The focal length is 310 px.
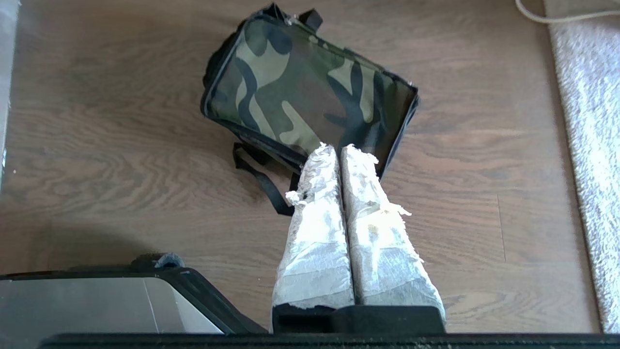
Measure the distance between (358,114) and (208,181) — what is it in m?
0.354

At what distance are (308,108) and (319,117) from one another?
23mm

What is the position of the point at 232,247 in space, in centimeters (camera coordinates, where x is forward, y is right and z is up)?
(63.4, -16.0, -14.6)

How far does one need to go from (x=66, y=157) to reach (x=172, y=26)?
1.247 feet

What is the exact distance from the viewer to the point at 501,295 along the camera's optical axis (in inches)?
22.95

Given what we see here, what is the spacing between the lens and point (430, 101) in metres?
0.637

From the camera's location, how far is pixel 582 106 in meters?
0.603

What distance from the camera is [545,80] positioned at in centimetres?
62.0

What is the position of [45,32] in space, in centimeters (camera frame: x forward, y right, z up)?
(74.4, -63.7, 34.5)

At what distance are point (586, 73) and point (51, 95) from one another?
3.776ft

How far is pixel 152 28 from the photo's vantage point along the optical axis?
717mm

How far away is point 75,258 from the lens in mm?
660

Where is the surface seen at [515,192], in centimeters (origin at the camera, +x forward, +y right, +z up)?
(59.9, 39.3, -3.2)

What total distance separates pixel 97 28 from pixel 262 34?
50.0cm

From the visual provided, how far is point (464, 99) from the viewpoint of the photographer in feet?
2.068

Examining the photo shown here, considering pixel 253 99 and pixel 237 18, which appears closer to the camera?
pixel 253 99

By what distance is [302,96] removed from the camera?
0.486 metres

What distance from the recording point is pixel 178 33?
709 millimetres

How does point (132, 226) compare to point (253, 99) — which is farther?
point (132, 226)

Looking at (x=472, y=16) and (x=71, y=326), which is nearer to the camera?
(x=71, y=326)

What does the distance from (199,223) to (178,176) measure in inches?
4.39
